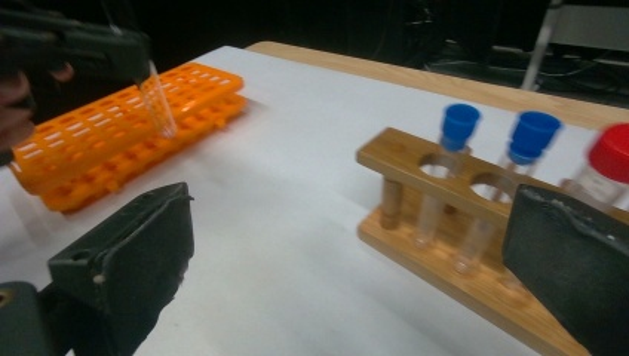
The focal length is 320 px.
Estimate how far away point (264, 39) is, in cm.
156.0
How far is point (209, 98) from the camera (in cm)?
36.7
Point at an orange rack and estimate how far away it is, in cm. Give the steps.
Position in the image: (98, 144)
Endpoints: (22, 185), (239, 77)
Apparent span = √((239 - 22)² + (185 - 77)²) = 242 px
True span ≈ 23.9 cm
Depth = focal length · true span / apparent span = 320 · 23.9 / 242 = 31.6 cm
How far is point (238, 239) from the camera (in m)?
0.266
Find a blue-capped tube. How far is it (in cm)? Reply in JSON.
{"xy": [462, 114], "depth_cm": 14.9}
